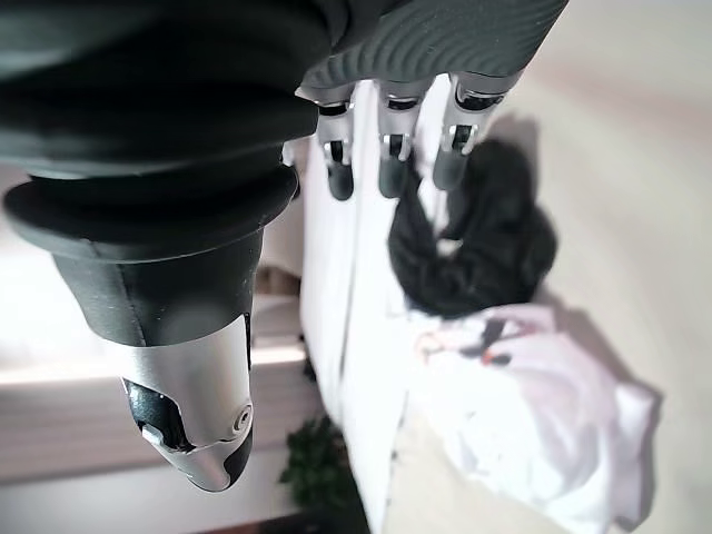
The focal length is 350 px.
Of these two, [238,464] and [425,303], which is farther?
[425,303]

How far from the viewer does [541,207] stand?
0.40 m

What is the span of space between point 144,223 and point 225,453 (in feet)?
0.19

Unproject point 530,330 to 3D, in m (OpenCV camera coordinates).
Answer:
(0.197, 0.052, 0.369)

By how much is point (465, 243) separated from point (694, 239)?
21.1 centimetres

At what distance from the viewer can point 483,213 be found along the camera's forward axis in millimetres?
428

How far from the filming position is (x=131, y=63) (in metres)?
0.04

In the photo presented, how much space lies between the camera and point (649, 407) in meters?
0.31

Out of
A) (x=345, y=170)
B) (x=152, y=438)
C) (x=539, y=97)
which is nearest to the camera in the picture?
(x=152, y=438)

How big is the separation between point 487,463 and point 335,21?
0.51m

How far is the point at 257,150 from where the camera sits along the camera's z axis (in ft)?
0.18

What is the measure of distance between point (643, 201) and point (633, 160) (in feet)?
0.13

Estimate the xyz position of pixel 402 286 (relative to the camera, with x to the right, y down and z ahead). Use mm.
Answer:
(104, 8, 605)

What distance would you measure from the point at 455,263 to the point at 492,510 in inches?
13.59

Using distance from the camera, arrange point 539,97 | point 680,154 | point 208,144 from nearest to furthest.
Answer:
point 208,144
point 680,154
point 539,97

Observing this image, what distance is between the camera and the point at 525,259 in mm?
392

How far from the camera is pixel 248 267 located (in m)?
0.06

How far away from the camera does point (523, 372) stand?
0.35 m

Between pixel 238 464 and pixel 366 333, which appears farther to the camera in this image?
pixel 366 333

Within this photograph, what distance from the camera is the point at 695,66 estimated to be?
26.7cm

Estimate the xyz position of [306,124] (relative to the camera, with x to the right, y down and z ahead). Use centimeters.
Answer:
(-0.6, -2.8, 6.3)

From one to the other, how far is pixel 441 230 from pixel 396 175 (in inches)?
16.78
